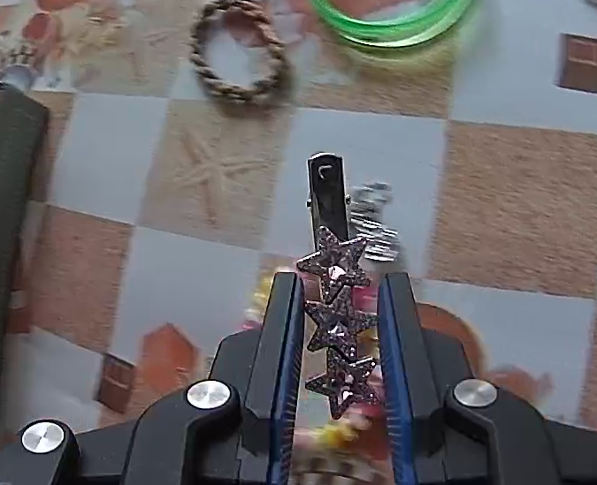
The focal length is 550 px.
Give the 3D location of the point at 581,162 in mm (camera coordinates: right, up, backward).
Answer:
(108, 28, -187)

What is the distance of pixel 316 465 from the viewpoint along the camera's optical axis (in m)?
0.20

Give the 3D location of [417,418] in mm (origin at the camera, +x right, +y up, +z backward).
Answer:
(17, -26, -75)

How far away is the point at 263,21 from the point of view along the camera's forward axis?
0.787 feet

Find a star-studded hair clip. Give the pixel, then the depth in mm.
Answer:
(339,311), 131 mm

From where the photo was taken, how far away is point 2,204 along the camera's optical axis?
10.23 inches

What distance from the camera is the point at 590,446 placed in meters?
0.07

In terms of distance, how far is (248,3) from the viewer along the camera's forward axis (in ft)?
0.79

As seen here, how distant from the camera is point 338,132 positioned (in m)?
0.22

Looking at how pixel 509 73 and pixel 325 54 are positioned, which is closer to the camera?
pixel 509 73

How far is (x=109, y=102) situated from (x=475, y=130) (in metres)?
0.18

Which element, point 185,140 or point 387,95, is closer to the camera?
point 387,95

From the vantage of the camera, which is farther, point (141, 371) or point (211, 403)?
point (141, 371)

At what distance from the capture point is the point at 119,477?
0.226 feet

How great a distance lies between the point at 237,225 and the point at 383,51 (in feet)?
0.32

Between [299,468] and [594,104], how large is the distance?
0.19 m

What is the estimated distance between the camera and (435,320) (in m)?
0.20

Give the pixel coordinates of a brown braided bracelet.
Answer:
(238, 53)

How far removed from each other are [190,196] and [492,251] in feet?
0.43
